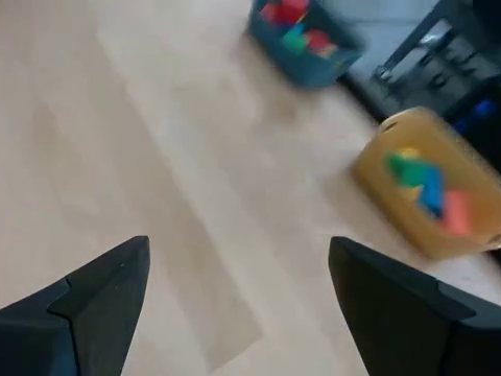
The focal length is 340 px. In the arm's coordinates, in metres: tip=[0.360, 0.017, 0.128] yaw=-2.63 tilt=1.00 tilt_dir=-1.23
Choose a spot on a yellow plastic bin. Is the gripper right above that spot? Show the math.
Yellow plastic bin: pixel (415, 128)
Going straight down, the gripper lands at: (170, 339)
Gap right in the image ~ 0.262 m
Gap up in the image ~ 0.230 m
Image right, in the arm's axes = (cos(yaw), sin(yaw)) = (cos(-2.63), sin(-2.63)) = (-0.872, -0.490)
Image up, in the arm's axes = (-sin(yaw), cos(yaw)) = (0.490, -0.872)
Move = gap right * image right + gap up * image up = 0.262 * (-0.872, -0.490) + 0.230 * (0.490, -0.872) = (-0.116, -0.329) m
Goal = tip + move = (0.360, 0.017) + (-0.116, -0.329) = (0.244, -0.312) m
Distance to move = sqrt((-0.116)**2 + (-0.329)**2) = 0.349 m
Lined up (within 0.02 m)? 0.349 >= 0.02, so no
